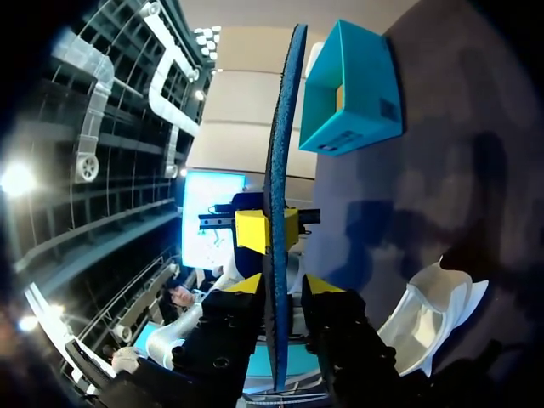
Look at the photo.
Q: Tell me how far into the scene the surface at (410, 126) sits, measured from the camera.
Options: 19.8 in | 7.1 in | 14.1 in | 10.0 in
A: 10.0 in
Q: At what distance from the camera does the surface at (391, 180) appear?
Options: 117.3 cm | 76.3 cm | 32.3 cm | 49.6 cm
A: 32.3 cm
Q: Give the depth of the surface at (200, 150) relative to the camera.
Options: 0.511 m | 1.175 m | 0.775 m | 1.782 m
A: 1.782 m
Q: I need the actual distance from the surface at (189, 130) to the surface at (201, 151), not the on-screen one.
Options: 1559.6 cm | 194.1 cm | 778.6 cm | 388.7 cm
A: 388.7 cm
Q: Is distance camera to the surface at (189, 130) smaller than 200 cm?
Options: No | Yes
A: No
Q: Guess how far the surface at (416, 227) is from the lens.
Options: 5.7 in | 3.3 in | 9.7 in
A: 9.7 in
